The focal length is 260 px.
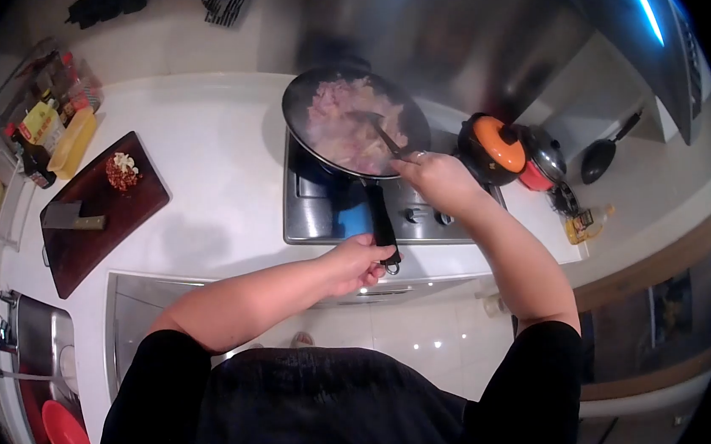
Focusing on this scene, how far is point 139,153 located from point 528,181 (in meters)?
1.333

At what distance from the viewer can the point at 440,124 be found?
79.4cm

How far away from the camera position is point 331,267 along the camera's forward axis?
30.7 centimetres

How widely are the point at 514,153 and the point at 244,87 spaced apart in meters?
0.774

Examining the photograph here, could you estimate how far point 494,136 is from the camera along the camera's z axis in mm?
601

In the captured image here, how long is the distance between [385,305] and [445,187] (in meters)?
1.204

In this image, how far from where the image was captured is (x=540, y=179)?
0.844 m

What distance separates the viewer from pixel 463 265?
666 mm

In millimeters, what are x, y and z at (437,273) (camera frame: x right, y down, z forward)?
(199, 123, 597)

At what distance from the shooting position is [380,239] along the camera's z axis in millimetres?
384

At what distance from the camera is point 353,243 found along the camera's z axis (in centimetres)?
33.4

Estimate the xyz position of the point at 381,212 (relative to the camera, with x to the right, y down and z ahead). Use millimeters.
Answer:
(42, -15, 411)

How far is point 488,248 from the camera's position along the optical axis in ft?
0.931

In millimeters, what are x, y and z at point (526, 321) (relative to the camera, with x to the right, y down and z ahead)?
(238, 135, 283)

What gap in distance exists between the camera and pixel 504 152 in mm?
606

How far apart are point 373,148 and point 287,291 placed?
15.69 inches
